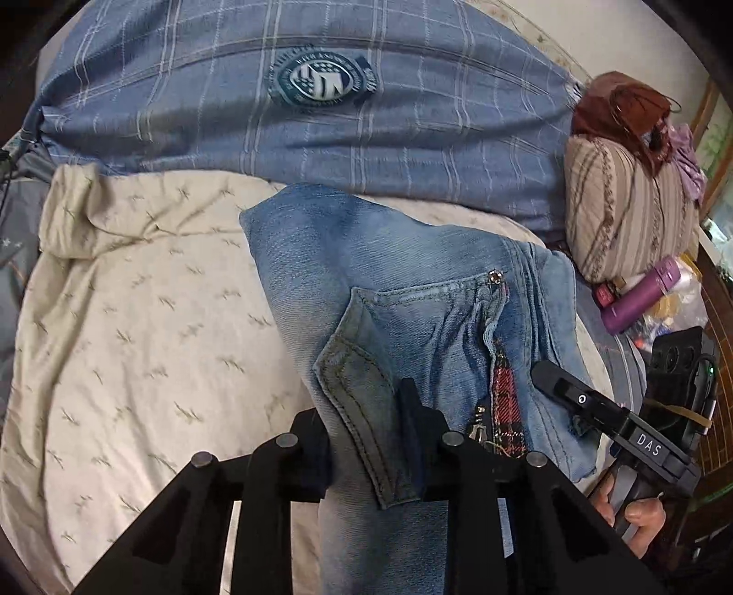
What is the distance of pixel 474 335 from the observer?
0.497ft

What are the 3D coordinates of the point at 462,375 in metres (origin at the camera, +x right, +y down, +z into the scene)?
(0.052, 0.033, 0.143)

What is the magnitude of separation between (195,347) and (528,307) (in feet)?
0.869

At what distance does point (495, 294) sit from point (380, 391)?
0.107 metres

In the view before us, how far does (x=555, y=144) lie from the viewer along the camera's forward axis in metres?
0.437

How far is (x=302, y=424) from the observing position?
0.289 feet

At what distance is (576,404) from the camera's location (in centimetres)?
12.9

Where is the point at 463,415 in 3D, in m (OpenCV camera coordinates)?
(0.051, 0.052, 0.133)

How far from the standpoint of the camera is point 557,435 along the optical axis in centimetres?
12.5

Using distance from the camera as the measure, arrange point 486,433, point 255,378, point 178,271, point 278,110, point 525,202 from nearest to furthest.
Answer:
point 486,433, point 255,378, point 178,271, point 278,110, point 525,202

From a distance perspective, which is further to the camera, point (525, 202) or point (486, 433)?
point (525, 202)

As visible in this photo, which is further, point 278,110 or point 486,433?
point 278,110

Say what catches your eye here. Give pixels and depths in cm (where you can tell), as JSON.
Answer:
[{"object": "striped cushion", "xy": [628, 206]}, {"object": "cream leaf-print bedsheet", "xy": [138, 348], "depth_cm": 19.0}, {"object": "purple bottle", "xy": [642, 298]}, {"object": "blue plaid pillow", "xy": [321, 105], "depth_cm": 30.4}, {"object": "folded blue jeans", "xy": [380, 275]}]

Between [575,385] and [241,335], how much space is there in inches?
10.12

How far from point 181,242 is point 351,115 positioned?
287mm

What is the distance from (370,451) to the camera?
92mm

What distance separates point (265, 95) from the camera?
261mm

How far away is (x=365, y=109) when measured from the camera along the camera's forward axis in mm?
329
